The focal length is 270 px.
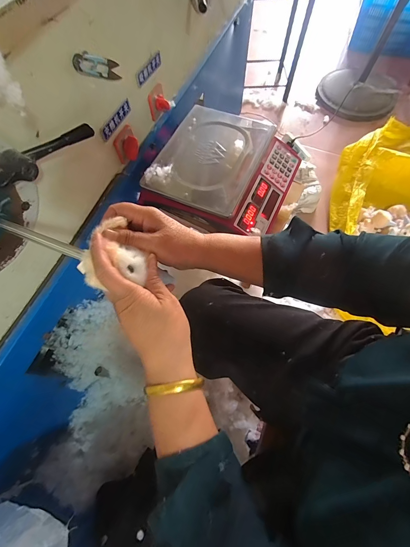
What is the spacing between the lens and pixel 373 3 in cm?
145.8

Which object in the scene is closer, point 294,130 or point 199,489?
point 199,489

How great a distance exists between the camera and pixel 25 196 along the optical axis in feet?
1.288

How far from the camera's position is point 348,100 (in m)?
1.378

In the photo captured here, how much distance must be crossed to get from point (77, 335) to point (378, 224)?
1.160 meters

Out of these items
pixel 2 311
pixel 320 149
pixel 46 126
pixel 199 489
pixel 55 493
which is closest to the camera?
pixel 199 489

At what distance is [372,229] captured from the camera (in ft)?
3.641

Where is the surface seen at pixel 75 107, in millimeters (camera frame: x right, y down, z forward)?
(-204, -261, 426)

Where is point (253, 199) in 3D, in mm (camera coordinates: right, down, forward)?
(113, -172, 625)

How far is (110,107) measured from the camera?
0.502 m

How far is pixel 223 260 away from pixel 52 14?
38.4cm

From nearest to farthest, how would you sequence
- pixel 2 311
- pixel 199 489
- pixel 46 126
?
pixel 199 489
pixel 46 126
pixel 2 311

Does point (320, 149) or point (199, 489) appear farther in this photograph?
point (320, 149)

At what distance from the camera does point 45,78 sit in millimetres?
371

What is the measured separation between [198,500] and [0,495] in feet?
1.898

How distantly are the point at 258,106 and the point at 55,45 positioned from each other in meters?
1.357

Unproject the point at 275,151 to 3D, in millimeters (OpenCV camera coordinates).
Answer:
(176, -302, 672)

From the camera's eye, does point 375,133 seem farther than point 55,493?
Yes

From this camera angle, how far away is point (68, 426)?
28.53 inches

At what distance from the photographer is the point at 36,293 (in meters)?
0.492

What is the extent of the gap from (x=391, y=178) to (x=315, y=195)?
34.8 cm

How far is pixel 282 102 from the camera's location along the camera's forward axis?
4.751ft

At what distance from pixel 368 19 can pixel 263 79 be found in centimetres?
65.8
